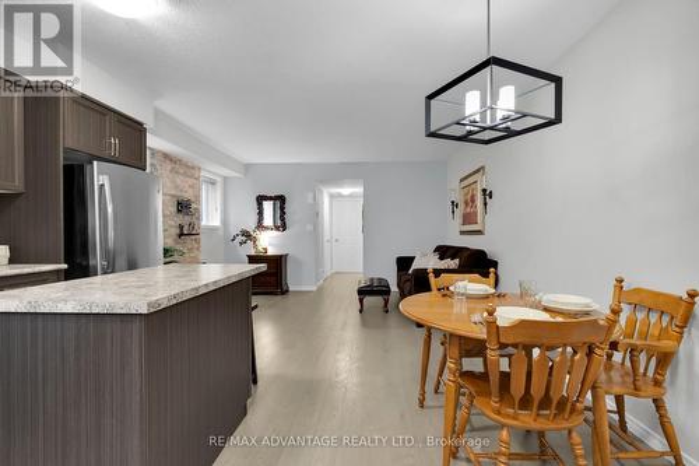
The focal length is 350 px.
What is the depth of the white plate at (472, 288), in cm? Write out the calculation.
Edge pixels: (450, 286), (494, 292)
Real size ≈ 27.8 cm
Apparent size = √((494 - 450)² + (292 - 286)²) = 44 px
Depth = focal length × real size / apparent size = 350 × 27.8 / 44 = 221.1 cm
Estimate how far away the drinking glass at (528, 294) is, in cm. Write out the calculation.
Edge pixels: (526, 280), (529, 306)
Real size ≈ 14.7 cm
Apparent size = √((529 - 526)² + (306 - 280)²) = 26 px
Depth = focal length × real size / apparent size = 350 × 14.7 / 26 = 197.9 cm
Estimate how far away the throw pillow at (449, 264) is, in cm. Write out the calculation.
Edge pixels: (439, 263), (458, 263)
Real size ≈ 25.4 cm
Apparent size = 458 - 439 = 19 px
Depth = focal length × real size / apparent size = 350 × 25.4 / 19 = 467.9 cm
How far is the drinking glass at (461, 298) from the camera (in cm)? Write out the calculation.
Edge pixels: (462, 280), (461, 312)
Real size ≈ 18.2 cm
Apparent size = √((462 - 461)² + (312 - 280)²) = 32 px
Depth = focal length × real size / apparent size = 350 × 18.2 / 32 = 199.1 cm
